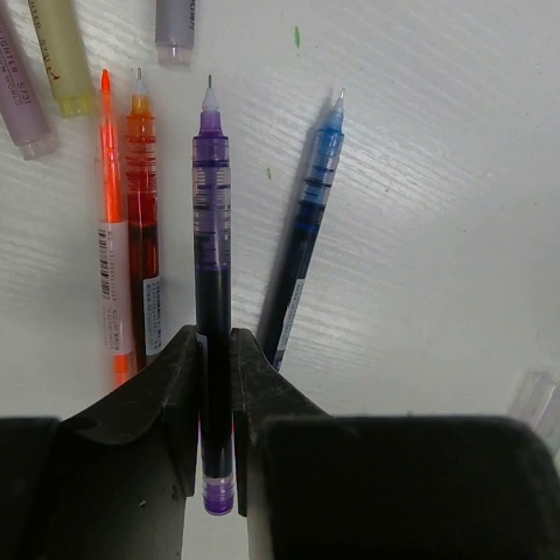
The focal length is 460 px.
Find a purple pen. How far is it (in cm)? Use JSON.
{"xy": [211, 210], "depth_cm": 11.0}
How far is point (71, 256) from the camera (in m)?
0.155
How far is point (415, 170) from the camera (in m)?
0.168
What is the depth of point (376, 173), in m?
0.166
